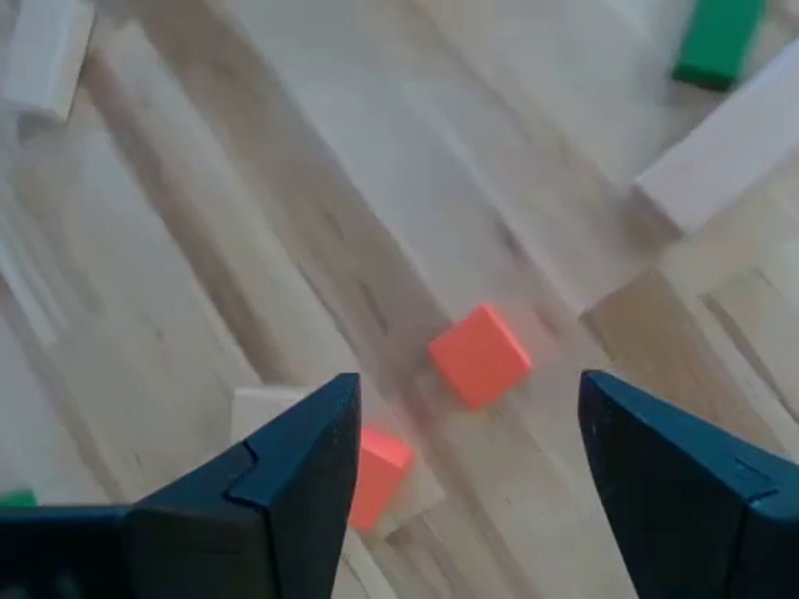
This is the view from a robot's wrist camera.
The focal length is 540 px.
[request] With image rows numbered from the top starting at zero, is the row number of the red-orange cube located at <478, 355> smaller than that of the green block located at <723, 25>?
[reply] no
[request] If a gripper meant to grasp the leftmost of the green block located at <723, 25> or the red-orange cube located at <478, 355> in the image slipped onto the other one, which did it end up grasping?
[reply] the green block
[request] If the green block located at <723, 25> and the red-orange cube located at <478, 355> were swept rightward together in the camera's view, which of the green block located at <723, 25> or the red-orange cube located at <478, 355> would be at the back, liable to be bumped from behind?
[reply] the red-orange cube
